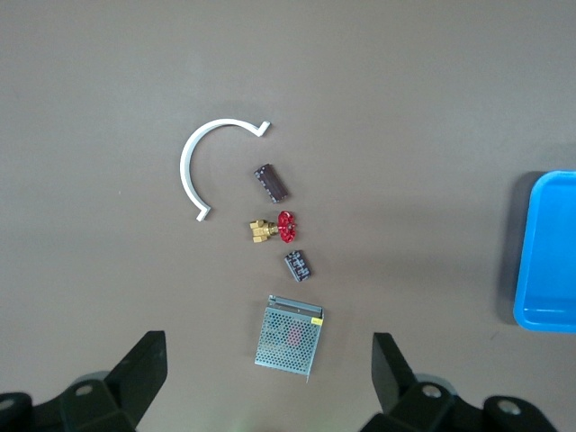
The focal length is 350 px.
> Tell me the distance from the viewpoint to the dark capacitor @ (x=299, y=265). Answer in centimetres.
58.4 cm
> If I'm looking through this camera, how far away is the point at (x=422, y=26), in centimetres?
53.4 cm
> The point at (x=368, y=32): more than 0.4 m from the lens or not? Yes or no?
yes
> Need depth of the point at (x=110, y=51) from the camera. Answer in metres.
0.571 m
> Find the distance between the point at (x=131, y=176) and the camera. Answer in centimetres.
60.5 cm
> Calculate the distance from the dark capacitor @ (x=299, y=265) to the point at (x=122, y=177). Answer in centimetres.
34.2 cm
